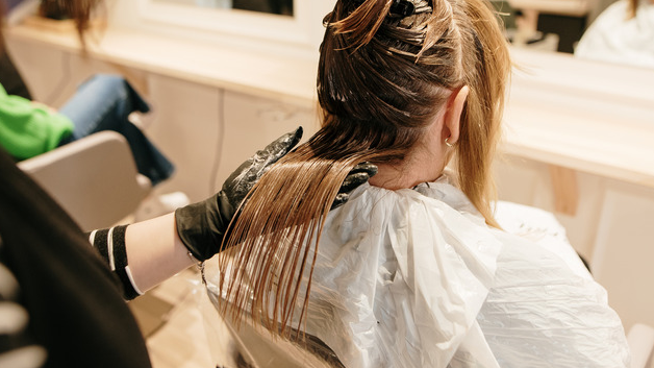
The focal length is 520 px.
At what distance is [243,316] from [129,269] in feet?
0.75

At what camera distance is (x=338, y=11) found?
743 millimetres

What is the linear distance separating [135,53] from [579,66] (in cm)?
158

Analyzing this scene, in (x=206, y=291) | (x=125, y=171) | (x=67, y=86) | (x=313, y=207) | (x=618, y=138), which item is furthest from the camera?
(x=67, y=86)

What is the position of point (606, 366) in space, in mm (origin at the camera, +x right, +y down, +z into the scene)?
(421, 274, 769)

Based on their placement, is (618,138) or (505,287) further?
(618,138)

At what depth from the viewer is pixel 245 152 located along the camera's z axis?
2.25 meters

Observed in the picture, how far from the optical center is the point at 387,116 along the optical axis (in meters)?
0.74

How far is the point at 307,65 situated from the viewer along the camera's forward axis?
189 cm

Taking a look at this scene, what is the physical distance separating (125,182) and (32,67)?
1.93m

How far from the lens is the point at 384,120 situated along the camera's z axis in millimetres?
753

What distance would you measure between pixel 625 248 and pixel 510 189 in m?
0.37

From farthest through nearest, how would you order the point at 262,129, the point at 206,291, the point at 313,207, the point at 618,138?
the point at 262,129
the point at 618,138
the point at 206,291
the point at 313,207

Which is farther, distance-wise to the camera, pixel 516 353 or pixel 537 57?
pixel 537 57

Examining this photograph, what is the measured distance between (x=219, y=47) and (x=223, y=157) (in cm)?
48

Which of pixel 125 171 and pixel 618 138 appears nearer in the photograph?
pixel 618 138

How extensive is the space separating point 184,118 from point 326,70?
178 cm

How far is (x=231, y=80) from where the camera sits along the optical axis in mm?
1697

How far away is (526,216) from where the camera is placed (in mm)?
1203

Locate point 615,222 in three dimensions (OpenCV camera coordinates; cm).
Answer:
(86, 11, 151)

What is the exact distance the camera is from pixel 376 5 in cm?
69

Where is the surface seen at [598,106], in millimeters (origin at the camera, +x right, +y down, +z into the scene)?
(774, -220, 1442)

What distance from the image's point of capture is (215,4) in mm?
2147
